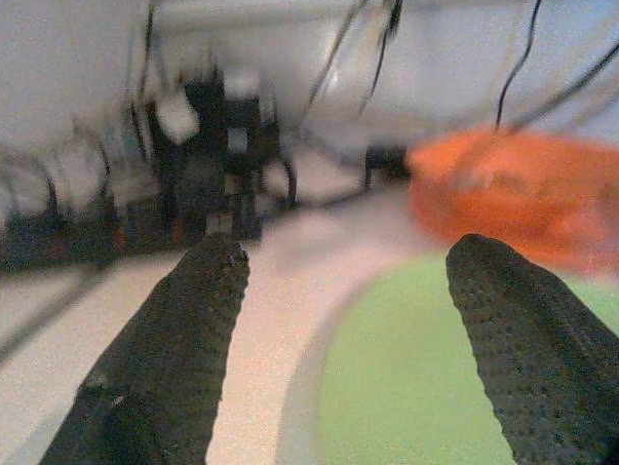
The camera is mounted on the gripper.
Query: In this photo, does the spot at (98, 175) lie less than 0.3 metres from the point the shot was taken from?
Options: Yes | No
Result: No
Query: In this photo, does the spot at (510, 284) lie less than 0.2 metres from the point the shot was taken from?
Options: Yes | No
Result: Yes
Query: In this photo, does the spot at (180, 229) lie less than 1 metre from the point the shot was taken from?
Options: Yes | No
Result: Yes
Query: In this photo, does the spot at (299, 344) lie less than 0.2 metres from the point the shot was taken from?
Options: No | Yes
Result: No
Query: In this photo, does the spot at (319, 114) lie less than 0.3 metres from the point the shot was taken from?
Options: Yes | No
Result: No
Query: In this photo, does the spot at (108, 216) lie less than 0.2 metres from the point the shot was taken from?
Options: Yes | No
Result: No
